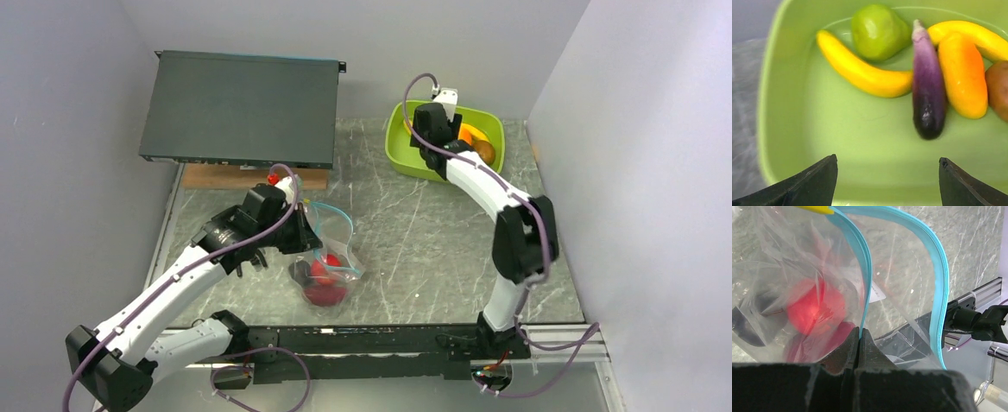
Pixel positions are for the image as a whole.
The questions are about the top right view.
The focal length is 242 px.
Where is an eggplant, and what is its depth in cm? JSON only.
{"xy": [927, 89], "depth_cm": 30.2}
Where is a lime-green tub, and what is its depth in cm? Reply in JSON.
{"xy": [767, 110], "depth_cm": 26.0}
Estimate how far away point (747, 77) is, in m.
0.350
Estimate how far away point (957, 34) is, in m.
0.325
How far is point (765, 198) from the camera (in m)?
0.082
